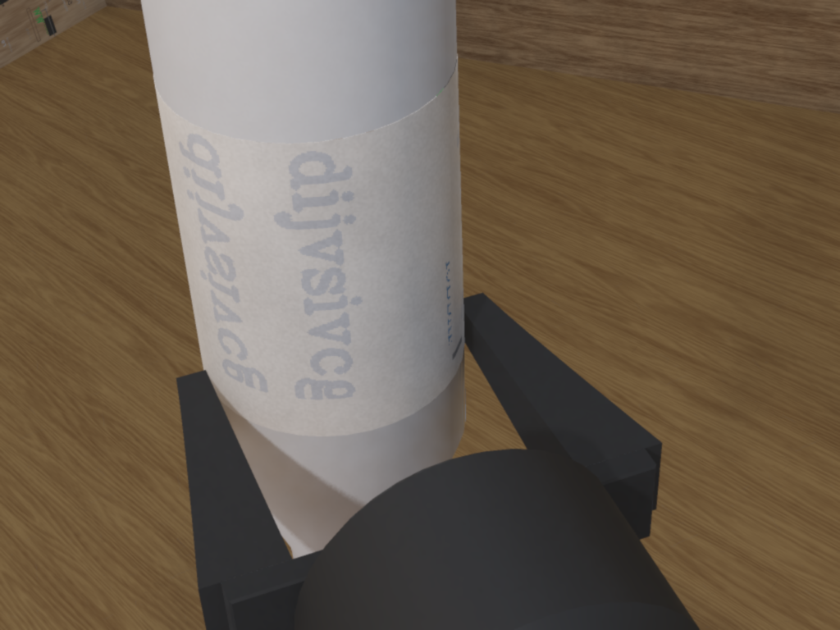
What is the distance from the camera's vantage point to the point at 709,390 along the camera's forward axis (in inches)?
78.29

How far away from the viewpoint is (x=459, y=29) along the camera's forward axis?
2.923 m

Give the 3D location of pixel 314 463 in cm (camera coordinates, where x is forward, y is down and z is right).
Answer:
(33.7, 3.2, -2.3)

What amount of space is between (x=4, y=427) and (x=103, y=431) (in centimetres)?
16.4

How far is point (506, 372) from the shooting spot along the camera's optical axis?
33.6cm

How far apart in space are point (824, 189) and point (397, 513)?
2162 mm

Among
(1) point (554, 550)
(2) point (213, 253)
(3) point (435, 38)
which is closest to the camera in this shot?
(1) point (554, 550)

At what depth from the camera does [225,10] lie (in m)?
0.267

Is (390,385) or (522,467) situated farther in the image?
(390,385)

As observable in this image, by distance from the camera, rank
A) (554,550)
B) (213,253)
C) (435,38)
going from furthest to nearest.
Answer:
(213,253), (435,38), (554,550)

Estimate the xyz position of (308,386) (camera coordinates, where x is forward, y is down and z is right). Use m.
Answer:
(0.322, 0.015, -0.023)

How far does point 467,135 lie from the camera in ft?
8.840

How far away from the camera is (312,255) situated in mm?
299

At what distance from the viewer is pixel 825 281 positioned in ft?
7.006

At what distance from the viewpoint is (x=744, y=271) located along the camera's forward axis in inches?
86.38

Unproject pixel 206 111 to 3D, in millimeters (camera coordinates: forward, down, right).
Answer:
(284, -37, -39)

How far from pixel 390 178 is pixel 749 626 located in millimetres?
1445

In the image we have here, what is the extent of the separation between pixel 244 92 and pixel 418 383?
3.27 inches

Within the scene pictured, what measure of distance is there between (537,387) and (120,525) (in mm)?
1729

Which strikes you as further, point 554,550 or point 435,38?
point 435,38

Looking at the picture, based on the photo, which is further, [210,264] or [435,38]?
[210,264]

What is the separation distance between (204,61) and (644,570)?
0.391ft

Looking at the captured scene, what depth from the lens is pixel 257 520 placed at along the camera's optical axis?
0.302 metres
